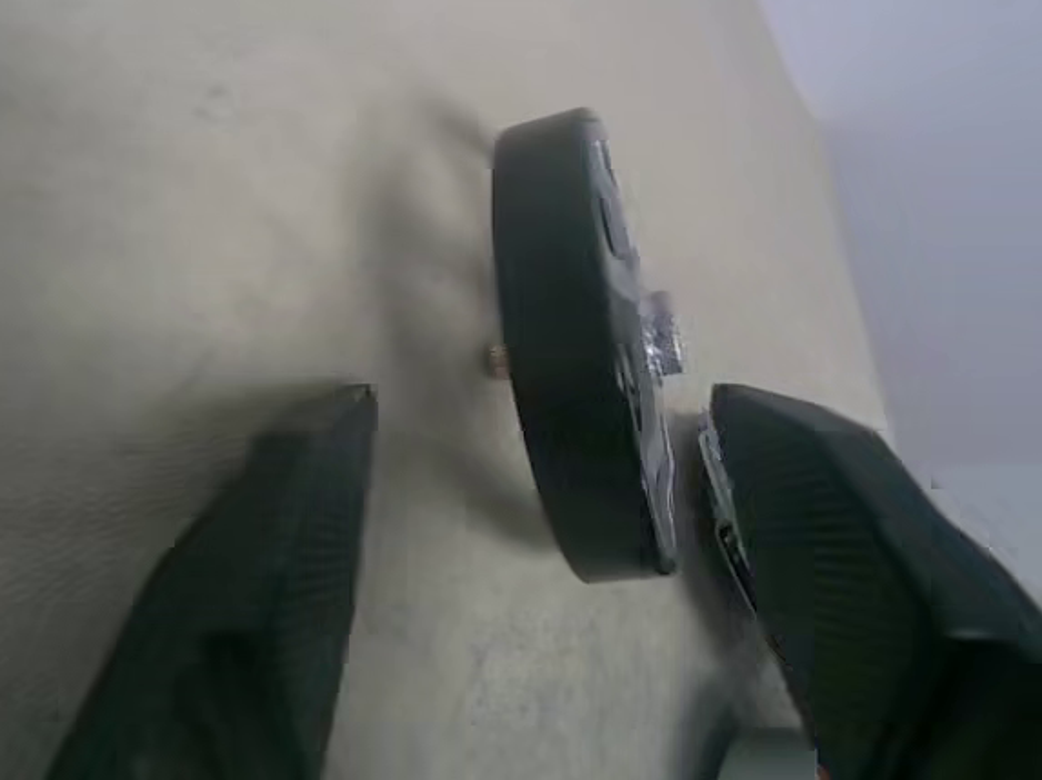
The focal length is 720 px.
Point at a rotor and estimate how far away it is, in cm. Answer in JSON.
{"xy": [584, 346], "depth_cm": 9.2}
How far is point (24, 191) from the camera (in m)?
0.07
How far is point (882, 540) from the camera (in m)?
0.06
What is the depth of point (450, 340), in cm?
12.6
